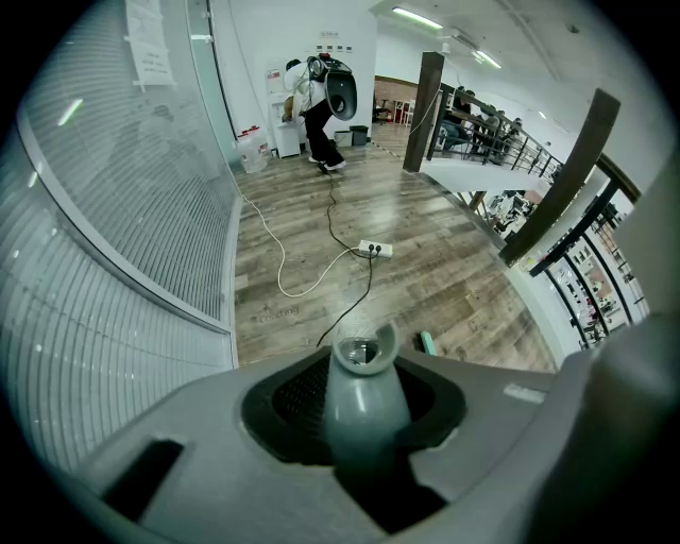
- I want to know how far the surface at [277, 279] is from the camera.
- 900 millimeters
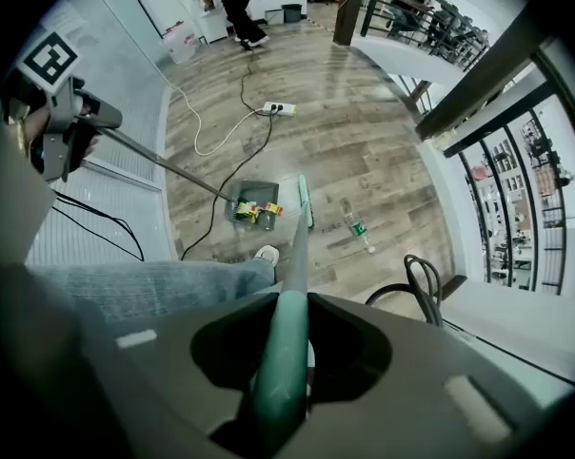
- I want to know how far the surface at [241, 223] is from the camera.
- 772 millimeters
